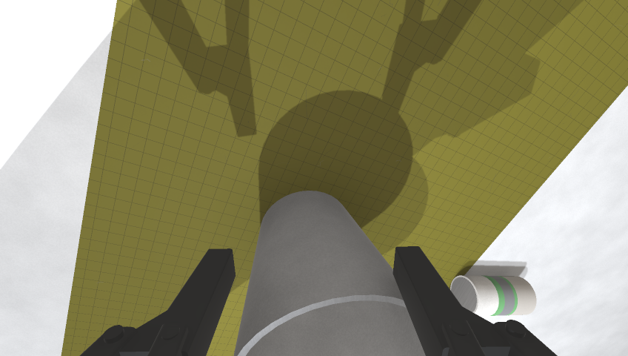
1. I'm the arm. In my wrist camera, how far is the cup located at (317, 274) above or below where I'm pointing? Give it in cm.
0.2 centimetres down relative to the gripper axis.
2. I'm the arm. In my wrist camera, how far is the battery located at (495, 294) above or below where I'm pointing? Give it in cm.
10.0 centimetres down relative to the gripper axis.
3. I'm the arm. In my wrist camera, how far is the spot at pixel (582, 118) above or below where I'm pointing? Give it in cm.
4.2 centimetres up relative to the gripper axis.
